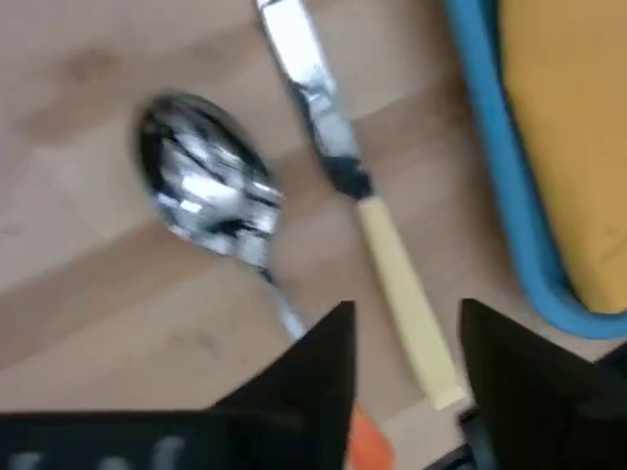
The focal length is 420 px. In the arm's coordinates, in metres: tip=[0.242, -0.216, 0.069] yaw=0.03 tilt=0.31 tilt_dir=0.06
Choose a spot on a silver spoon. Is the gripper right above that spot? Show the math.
Silver spoon: pixel (214, 193)
Going straight down, the gripper lands at: (334, 227)
Error right in the image: about -0.045 m
Error up in the image: about 0.019 m
Image right, in the arm's axes = (cos(yaw), sin(yaw)) = (cos(0.03), sin(0.03)) = (1.000, 0.030)
Image up, in the arm's axes = (-sin(yaw), cos(yaw)) = (-0.030, 1.000)
Move = error right * image right + error up * image up = -0.045 * (1.000, 0.030) + 0.019 * (-0.030, 1.000) = (-0.046, 0.018) m
New position = tip + move = (0.242, -0.216) + (-0.046, 0.018) = (0.196, -0.198) m
Length of the move = sqrt((-0.046)^2 + 0.018^2) = 0.049 m
Lined up (within 0.02 m)? 0.049 >= 0.02, so no
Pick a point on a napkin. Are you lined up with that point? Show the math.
Napkin: pixel (589, 50)
Going straight down, the gripper lands at: (334, 227)
Error right in the image: about 0.112 m
Error up in the image: about 0.071 m
Image right, in the arm's axes = (cos(yaw), sin(yaw)) = (cos(0.03), sin(0.03)) = (1.000, 0.030)
Image up, in the arm's axes = (-sin(yaw), cos(yaw)) = (-0.030, 1.000)
Move = error right * image right + error up * image up = 0.112 * (1.000, 0.030) + 0.071 * (-0.030, 1.000) = (0.110, 0.074) m
New position = tip + move = (0.242, -0.216) + (0.110, 0.074) = (0.352, -0.142) m
Length of the move = sqrt(0.110^2 + 0.074^2) = 0.133 m
Lined up (within 0.02 m)? 0.133 >= 0.02, so no
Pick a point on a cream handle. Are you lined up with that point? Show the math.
Cream handle: pixel (421, 334)
Going straight down, the gripper lands at: (334, 227)
Error right in the image: about 0.039 m
Error up in the image: about -0.057 m
Image right, in the arm's axes = (cos(yaw), sin(yaw)) = (cos(0.03), sin(0.03)) = (1.000, 0.030)
Image up, in the arm's axes = (-sin(yaw), cos(yaw)) = (-0.030, 1.000)
Move = error right * image right + error up * image up = 0.039 * (1.000, 0.030) + (-0.057) * (-0.030, 1.000) = (0.041, -0.056) m
New position = tip + move = (0.242, -0.216) + (0.041, -0.056) = (0.283, -0.272) m
Length of the move = sqrt(0.041^2 + (-0.056)^2) = 0.069 m
Lined up (within 0.02 m)? 0.069 >= 0.02, so no
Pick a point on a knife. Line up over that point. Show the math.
Knife: pixel (392, 263)
Going straight down, the gripper lands at: (334, 227)
Error right in the image: about 0.024 m
Error up in the image: about -0.018 m
Image right, in the arm's axes = (cos(yaw), sin(yaw)) = (cos(0.03), sin(0.03)) = (1.000, 0.030)
Image up, in the arm's axes = (-sin(yaw), cos(yaw)) = (-0.030, 1.000)
Move = error right * image right + error up * image up = 0.024 * (1.000, 0.030) + (-0.018) * (-0.030, 1.000) = (0.025, -0.017) m
New position = tip + move = (0.242, -0.216) + (0.025, -0.017) = (0.267, -0.233) m
Length of the move = sqrt(0.025^2 + (-0.017)^2) = 0.030 m
Already lined up (within 0.02 m)? 0.030 >= 0.02, so no
